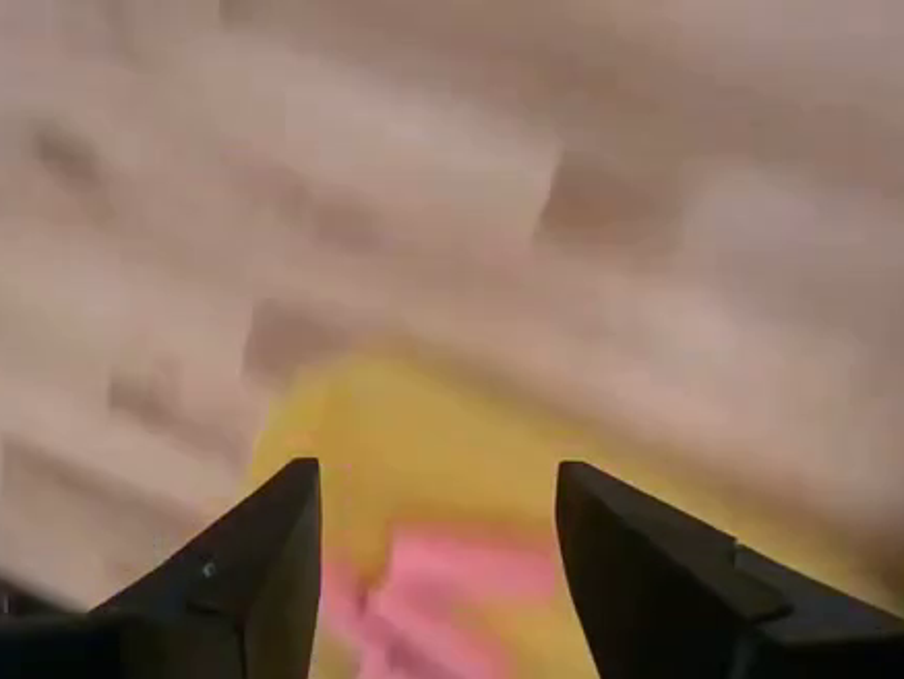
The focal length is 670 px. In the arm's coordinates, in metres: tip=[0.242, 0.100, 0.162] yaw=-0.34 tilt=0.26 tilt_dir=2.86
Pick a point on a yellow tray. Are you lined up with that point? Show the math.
Yellow tray: at (437, 454)
Where the gripper would land: (537, 265)
Error right in the picture ≈ -0.037 m
Error up in the picture ≈ -0.086 m
Picture right, in the arm's axes = (cos(yaw), sin(yaw)) = (cos(-0.34), sin(-0.34)) = (0.943, -0.333)
Picture up, in the arm's axes = (-sin(yaw), cos(yaw)) = (0.333, 0.943)
Move = error right · picture right + error up · picture up = -0.037 · (0.943, -0.333) + (-0.086) · (0.333, 0.943) = (-0.064, -0.069) m
New position = tip + move = (0.242, 0.100) + (-0.064, -0.069) = (0.178, 0.031) m
Length of the move = √((-0.064)² + (-0.069)²) = 0.094 m
Lined up (within 0.02 m)? 0.094 ≥ 0.02, so no
